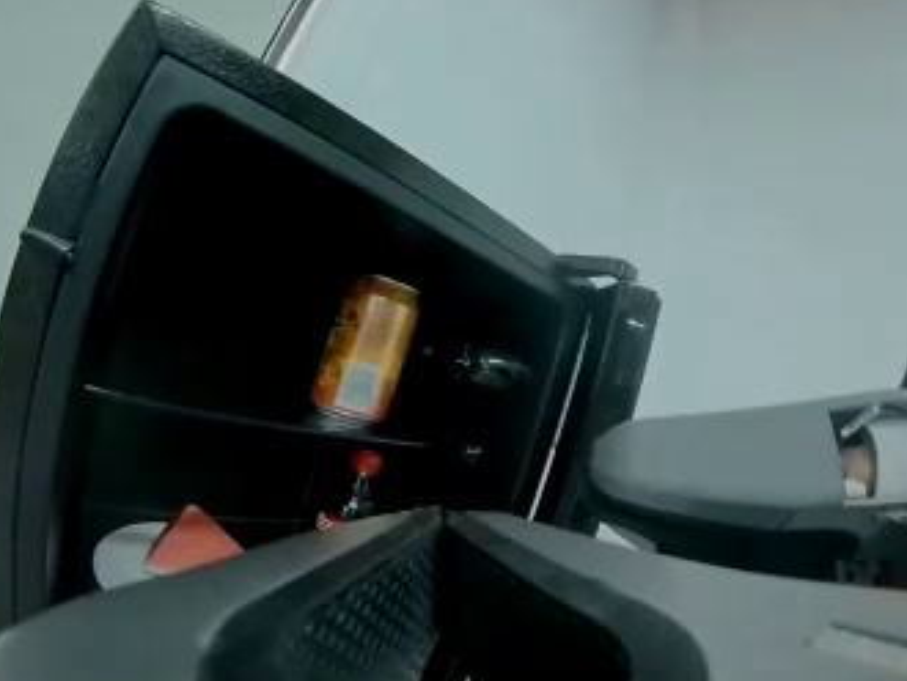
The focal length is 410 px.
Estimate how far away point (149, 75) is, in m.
0.132
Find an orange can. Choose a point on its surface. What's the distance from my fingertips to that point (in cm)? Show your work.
Where the fingertips would meet: pixel (473, 499), depth ~ 11.0 cm
Orange can: pixel (380, 311), depth ~ 30.8 cm
Ahead = object depth - fingertip depth = 30.8 - 11.0 = 19.8 cm
Right of the fingertips ~ -5.6 cm
Down from the fingertips ~ -5.1 cm
Distance = sqrt(ahead**2 + right**2 + down**2) = sqrt(19.8**2 + (-5.6)**2 + (-5.1)**2) = 21.2 cm
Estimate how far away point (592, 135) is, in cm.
99.0
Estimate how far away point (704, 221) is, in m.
1.027
